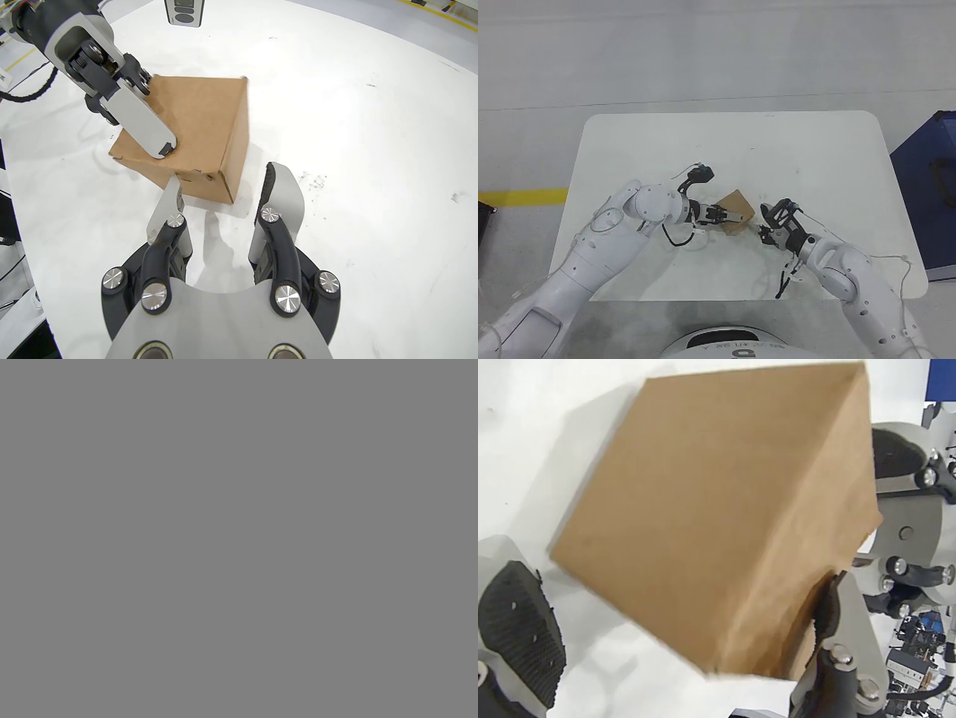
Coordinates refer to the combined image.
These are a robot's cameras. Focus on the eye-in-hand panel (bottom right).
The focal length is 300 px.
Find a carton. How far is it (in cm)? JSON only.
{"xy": [722, 518], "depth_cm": 8.1}
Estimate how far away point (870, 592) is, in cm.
15.0
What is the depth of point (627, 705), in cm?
17.5
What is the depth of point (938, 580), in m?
0.151
